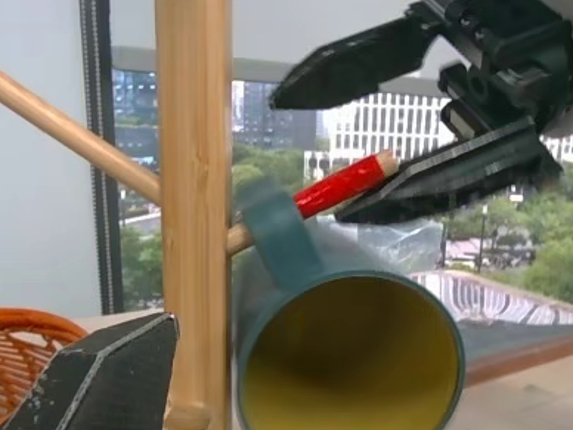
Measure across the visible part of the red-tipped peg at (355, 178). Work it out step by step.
Actual span ≈ 3.6 cm
Edge pixels: (297, 209), (393, 159)
Span in the image = √((393 - 297)² + (209 - 159)²) = 108 px
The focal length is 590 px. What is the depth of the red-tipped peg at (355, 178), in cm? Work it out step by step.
Distance from the camera = focal length × actual span / span in the image = 590 × 3.6 / 108 = 19.7 cm
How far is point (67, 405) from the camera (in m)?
0.066
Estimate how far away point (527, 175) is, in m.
0.200
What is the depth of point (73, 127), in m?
0.185
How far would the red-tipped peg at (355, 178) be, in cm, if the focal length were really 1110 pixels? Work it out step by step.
Distance from the camera = focal length × actual span / span in the image = 1110 × 3.6 / 108 = 37.0 cm
